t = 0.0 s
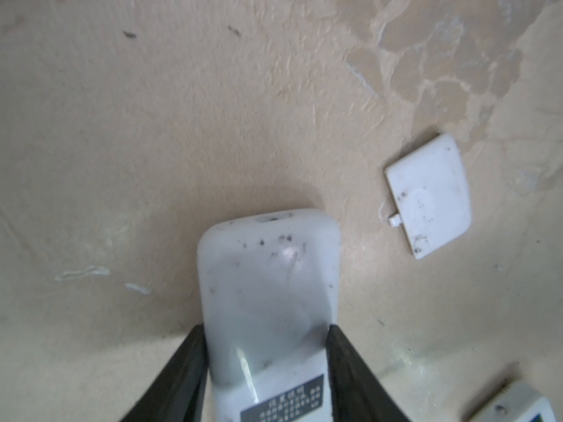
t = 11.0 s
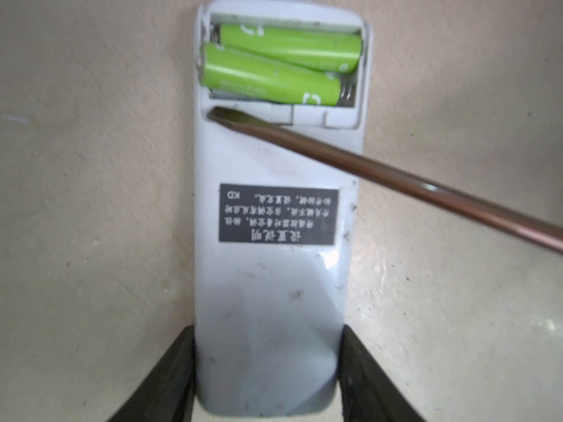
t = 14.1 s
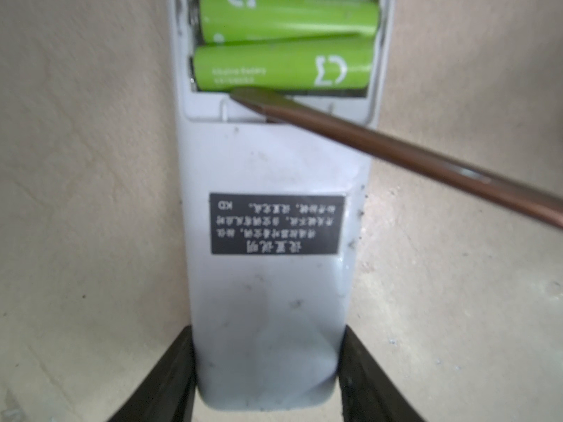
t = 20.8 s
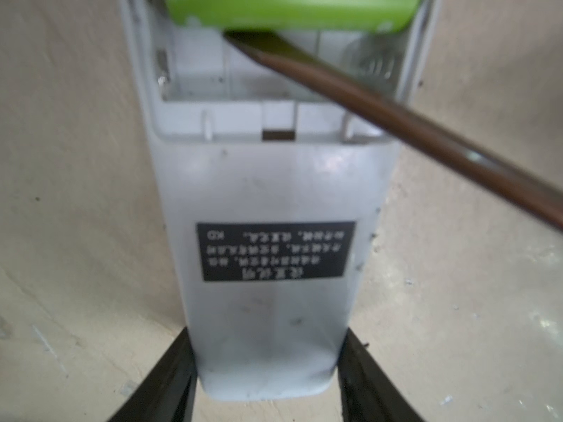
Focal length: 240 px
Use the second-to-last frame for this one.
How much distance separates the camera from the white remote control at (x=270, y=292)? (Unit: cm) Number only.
7
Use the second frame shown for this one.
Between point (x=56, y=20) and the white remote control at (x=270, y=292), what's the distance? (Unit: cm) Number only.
11
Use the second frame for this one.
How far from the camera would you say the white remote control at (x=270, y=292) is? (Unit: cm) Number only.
8
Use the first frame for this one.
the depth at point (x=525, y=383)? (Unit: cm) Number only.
17
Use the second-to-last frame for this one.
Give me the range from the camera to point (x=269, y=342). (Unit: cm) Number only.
8
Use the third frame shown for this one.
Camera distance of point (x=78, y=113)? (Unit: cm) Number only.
7
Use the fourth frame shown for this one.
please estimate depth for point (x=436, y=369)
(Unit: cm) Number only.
12
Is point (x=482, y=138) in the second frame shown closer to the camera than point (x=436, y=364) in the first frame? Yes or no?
Yes
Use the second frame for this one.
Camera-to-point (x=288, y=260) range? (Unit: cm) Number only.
8
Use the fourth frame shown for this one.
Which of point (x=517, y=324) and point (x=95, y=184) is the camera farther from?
point (x=517, y=324)
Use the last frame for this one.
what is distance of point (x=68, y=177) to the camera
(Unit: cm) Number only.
6
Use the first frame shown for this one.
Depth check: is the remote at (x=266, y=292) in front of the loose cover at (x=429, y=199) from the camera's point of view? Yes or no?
Yes
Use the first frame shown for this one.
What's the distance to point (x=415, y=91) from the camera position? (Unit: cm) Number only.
10
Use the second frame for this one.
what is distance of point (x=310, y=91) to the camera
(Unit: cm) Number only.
7
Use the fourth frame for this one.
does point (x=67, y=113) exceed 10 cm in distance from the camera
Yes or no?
No
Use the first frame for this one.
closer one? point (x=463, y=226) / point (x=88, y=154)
point (x=88, y=154)
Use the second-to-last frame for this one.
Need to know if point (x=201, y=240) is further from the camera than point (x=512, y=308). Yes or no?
No
